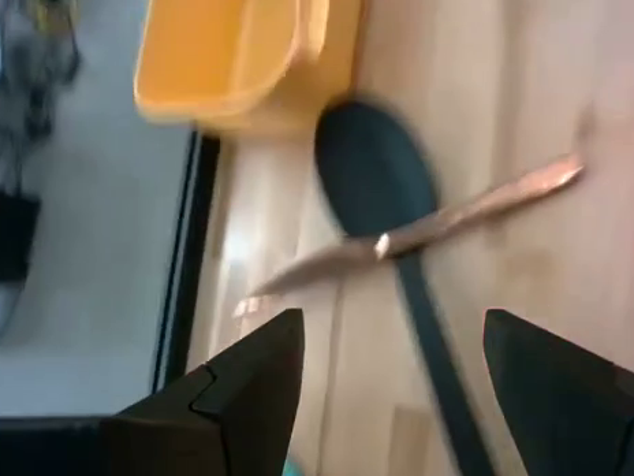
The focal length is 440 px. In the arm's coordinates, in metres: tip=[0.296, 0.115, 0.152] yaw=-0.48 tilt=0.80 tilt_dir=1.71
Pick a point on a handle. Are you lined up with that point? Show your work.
Handle: at (433, 369)
Going straight down, the gripper lands at: (516, 351)
Gap right in the image ≈ -0.037 m
Gap up in the image ≈ -0.009 m
Image right, in the arm's axes = (cos(yaw), sin(yaw)) = (cos(-0.48), sin(-0.48)) = (0.887, -0.462)
Image up, in the arm's axes = (-sin(yaw), cos(yaw)) = (0.462, 0.887)
Move = gap right · image right + gap up · image up = -0.037 · (0.887, -0.462) + (-0.009) · (0.462, 0.887) = (-0.037, 0.009) m
Goal = tip + move = (0.296, 0.115) + (-0.037, 0.009) = (0.259, 0.124) m
Distance to move = √((-0.037)² + 0.009²) = 0.038 m
Lined up (within 0.02 m)? 0.038 ≥ 0.02, so no
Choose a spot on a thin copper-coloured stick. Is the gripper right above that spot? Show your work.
Thin copper-coloured stick: at (488, 205)
Going straight down, the gripper lands at: (516, 351)
Gap right in the image ≈ -0.006 m
Gap up in the image ≈ 0.078 m
Image right, in the arm's axes = (cos(yaw), sin(yaw)) = (cos(-0.48), sin(-0.48)) = (0.887, -0.462)
Image up, in the arm's axes = (-sin(yaw), cos(yaw)) = (0.462, 0.887)
Move = gap right · image right + gap up · image up = -0.006 · (0.887, -0.462) + 0.078 · (0.462, 0.887) = (0.031, 0.072) m
Goal = tip + move = (0.296, 0.115) + (0.031, 0.072) = (0.327, 0.187) m
Distance to move = √(0.031² + 0.072²) = 0.078 m
Lined up (within 0.02 m)? 0.078 ≥ 0.02, so no
